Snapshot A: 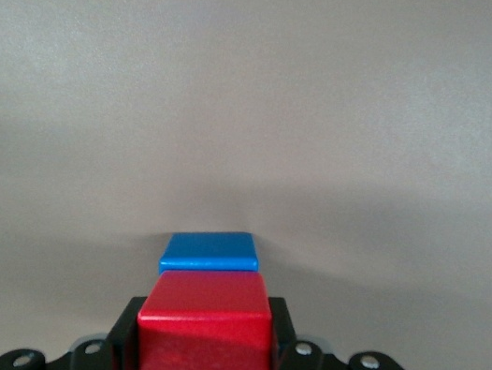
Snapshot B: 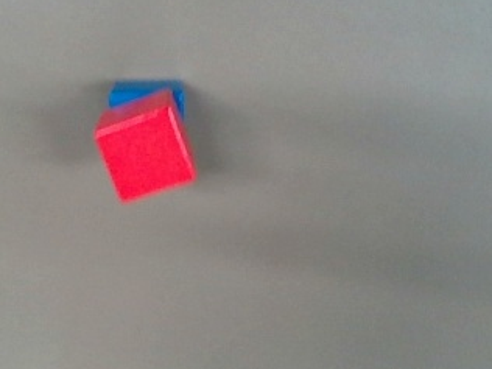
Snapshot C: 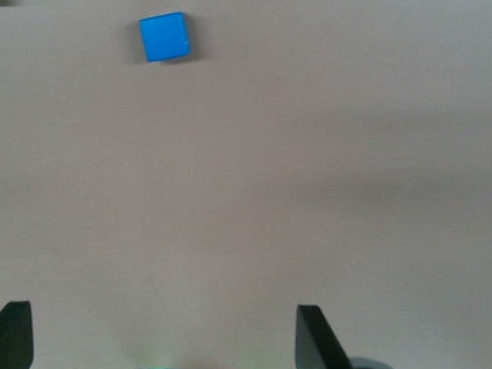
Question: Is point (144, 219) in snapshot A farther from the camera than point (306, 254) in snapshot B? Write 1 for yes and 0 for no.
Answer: 0

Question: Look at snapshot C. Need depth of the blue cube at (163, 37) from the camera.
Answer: 0.501 metres

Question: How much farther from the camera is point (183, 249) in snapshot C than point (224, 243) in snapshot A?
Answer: 0.453 metres

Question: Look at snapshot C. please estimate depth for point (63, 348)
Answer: 0.700 metres

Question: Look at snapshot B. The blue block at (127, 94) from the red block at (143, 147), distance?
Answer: 0.060 metres

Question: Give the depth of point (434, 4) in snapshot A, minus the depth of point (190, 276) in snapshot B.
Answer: -0.280 metres

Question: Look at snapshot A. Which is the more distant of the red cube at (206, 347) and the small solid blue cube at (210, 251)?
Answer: the small solid blue cube

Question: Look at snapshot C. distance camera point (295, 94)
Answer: 0.582 metres

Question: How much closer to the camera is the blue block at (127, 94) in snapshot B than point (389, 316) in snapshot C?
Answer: 0.320 metres

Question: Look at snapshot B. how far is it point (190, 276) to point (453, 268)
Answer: 0.212 metres

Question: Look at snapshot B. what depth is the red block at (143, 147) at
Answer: 0.356 metres

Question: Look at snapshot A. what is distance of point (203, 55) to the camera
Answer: 0.204 metres

